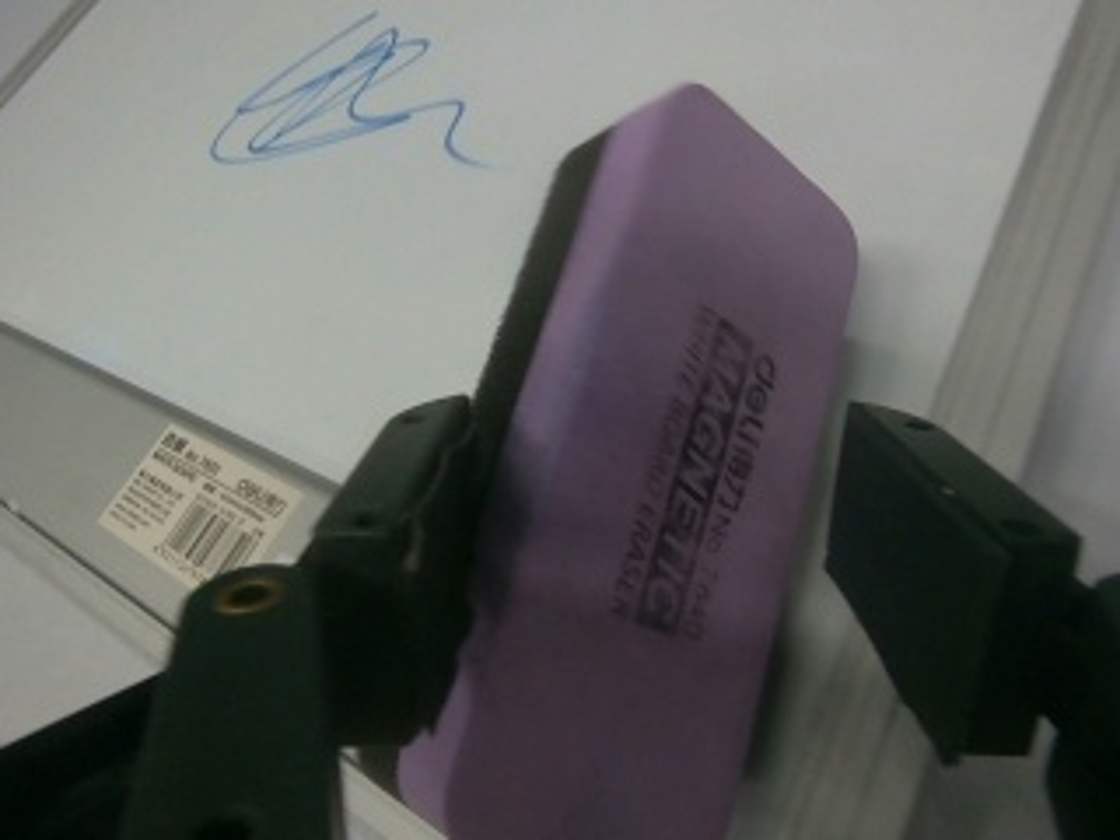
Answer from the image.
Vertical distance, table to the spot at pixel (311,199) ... 0.0cm
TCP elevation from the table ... 4.6cm
